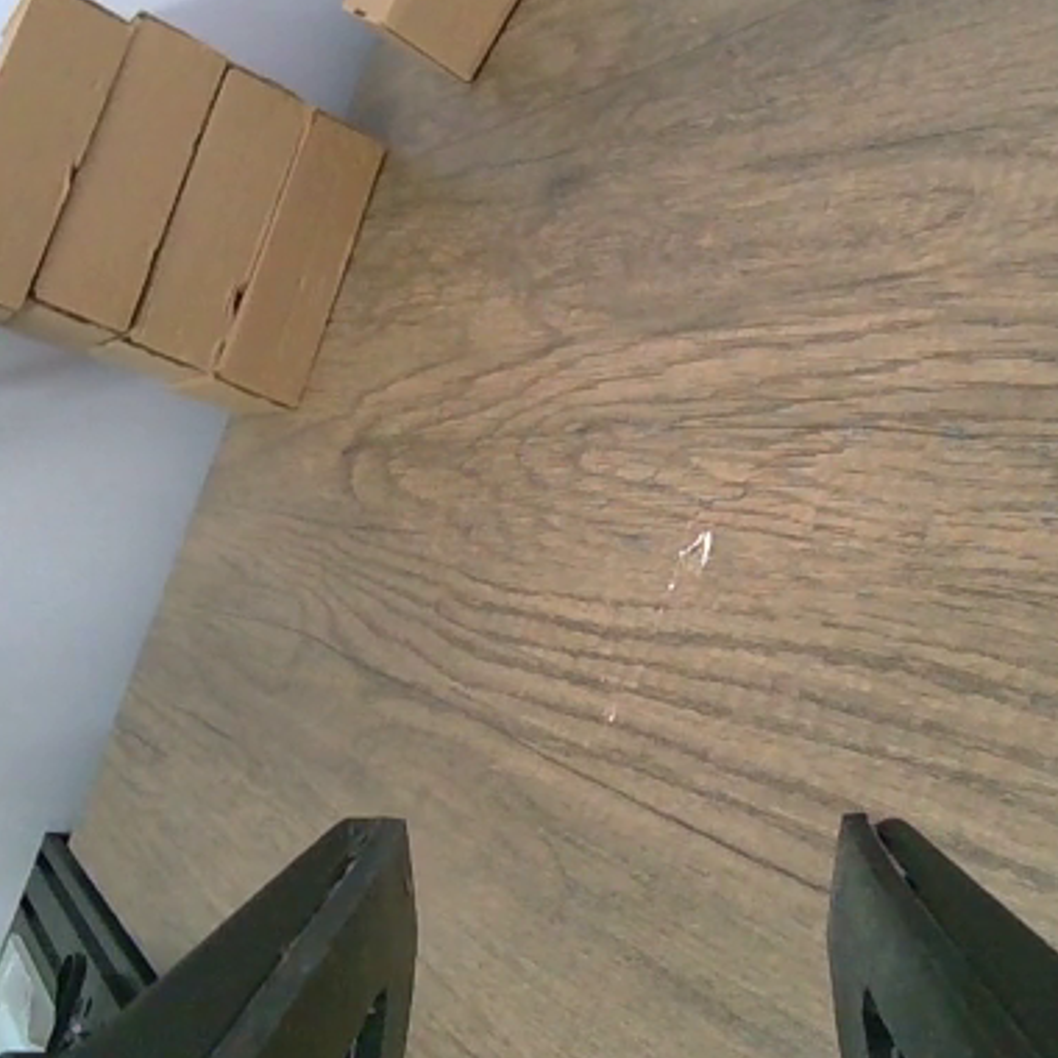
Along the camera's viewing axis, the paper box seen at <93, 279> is 59.5 cm out.
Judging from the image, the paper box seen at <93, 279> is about 19.2 cm long.
